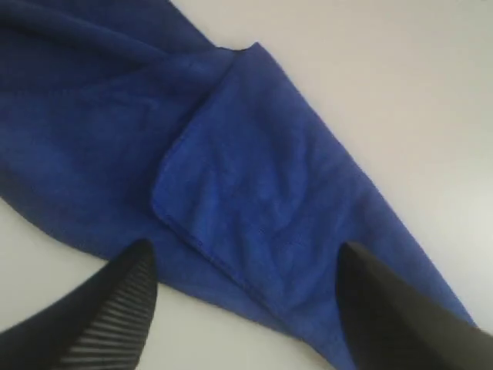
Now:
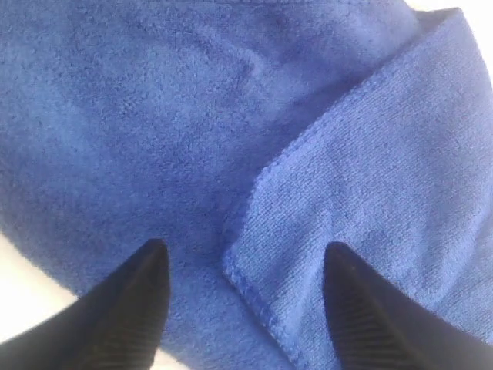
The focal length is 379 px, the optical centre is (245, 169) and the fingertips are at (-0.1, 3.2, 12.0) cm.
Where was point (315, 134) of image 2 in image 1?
[193, 130]
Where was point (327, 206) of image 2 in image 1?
[212, 169]
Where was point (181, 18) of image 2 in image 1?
[106, 92]
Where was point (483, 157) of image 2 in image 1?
[291, 116]
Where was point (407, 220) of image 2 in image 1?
[262, 165]
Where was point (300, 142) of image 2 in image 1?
[183, 137]
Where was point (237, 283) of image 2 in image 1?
[169, 224]
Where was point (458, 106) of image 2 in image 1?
[266, 93]
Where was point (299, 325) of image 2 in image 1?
[211, 239]
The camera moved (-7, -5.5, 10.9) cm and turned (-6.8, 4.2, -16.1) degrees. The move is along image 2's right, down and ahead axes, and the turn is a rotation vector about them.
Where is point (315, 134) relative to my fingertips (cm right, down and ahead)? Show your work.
Match in image 1: (193, 130)
Lens distortion: small
Without the rotation = (193, 130) rotated by (6.8, -4.2, 16.1) degrees = (183, 66)
Disparity in x = 183 - 315 = -132 px
Pixels from centre = 183 - 245 = -62 px
Depth = (focal length * move right - pixels from centre * move ahead) / disparity = (379 * (-7) - (-62) * 10.9) / (-132) = (-2653 - (-675.8)) / (-132) = -1977.2 / (-132) = 15.0 cm
Right of the camera = (x - centre x) * depth / focal length = (315 - 245) * 15.0 / 379 = 2.8 cm
Down from the camera = (y - centre y) * depth / focal length = (134 - 169) * 15.0 / 379 = -1.4 cm
Offset = (right, down, depth) - fingertips = (2.8, -1.4, 15.0) - (-0.1, 3.2, 12.0) = (2.9, -4.6, 3.0) cm
Would the fingertips close on that exact spot? no
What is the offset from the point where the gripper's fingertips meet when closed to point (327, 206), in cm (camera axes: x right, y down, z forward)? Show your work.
Match in image 1: (212, 169)
Lens distortion: small
Without the rotation = (212, 169) rotated by (6.8, -4.2, 16.1) degrees = (191, 111)
Disparity in x = 191 - 327 = -136 px
Pixels from centre = 191 - 245 = -54 px
Depth = (focal length * move right - pixels from centre * move ahead) / disparity = (379 * (-7) - (-54) * 10.9) / (-136) = (-2653 - (-588.6)) / (-136) = -2064.4 / (-136) = 15.2 cm
Right of the camera = (x - centre x) * depth / focal length = (327 - 245) * 15.2 / 379 = 3.3 cm
Down from the camera = (y - centre y) * depth / focal length = (206 - 169) * 15.2 / 379 = 1.5 cm
Offset = (right, down, depth) - fingertips = (3.3, 1.5, 15.2) - (-0.1, 3.2, 12.0) = (3.4, -1.7, 3.2) cm
Would the fingertips close on that exact spot? no
